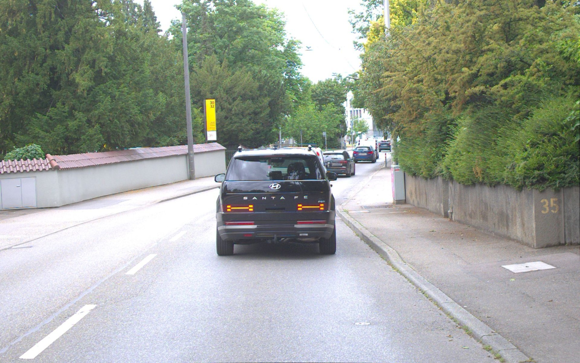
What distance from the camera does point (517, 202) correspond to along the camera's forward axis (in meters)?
15.9

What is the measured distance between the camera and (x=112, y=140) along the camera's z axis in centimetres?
4436

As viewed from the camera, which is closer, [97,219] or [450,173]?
[450,173]

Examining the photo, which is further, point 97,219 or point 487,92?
point 97,219

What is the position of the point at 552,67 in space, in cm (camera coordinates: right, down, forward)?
(405, -167, 1581)

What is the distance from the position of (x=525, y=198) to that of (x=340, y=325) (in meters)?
6.56

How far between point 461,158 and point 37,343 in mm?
12616

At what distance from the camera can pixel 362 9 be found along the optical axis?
69.5 metres

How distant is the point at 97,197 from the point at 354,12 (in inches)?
1349

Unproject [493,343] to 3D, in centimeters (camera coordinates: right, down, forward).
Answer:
(168, 134, 847)

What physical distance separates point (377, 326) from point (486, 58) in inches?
338

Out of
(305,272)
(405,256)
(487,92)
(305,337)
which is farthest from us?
(487,92)

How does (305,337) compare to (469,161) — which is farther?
(469,161)

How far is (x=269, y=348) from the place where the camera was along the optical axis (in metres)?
8.36

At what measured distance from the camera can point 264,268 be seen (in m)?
14.5

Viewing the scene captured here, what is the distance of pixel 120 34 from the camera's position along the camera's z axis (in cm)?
4359

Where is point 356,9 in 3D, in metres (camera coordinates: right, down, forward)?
(4.60, -11.30, 69.98)

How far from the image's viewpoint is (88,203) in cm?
3779

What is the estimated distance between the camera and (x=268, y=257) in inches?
624

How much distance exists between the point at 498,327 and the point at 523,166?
20.3 feet

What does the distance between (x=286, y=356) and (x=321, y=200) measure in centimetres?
729

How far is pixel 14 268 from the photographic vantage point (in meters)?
15.9

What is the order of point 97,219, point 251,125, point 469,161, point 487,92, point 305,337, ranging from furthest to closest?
point 251,125 → point 97,219 → point 469,161 → point 487,92 → point 305,337
